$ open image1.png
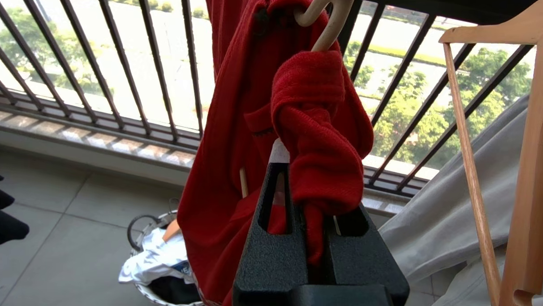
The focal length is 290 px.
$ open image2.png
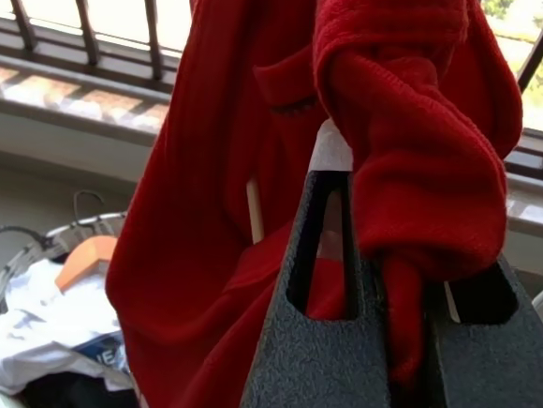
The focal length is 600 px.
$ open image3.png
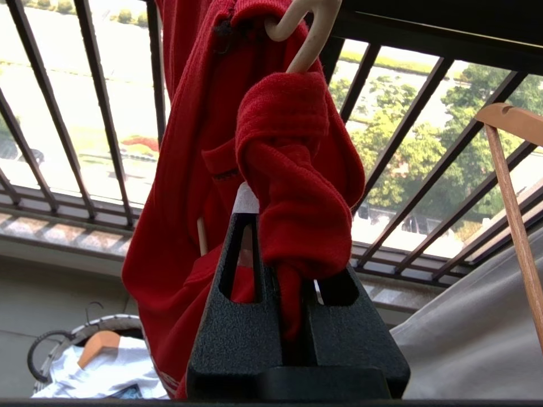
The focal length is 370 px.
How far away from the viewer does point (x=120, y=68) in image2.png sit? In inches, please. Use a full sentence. From where the picture was taken, point (x=120, y=68) in image2.png is about 44.2 in away.
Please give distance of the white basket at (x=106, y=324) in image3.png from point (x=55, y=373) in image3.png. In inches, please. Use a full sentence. A string stretched from the white basket at (x=106, y=324) in image3.png to point (x=55, y=373) in image3.png would measure 6.2 in.
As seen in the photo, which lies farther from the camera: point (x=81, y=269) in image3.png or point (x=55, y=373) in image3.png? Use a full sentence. Looking at point (x=81, y=269) in image3.png and point (x=55, y=373) in image3.png, the one further back is point (x=81, y=269) in image3.png.
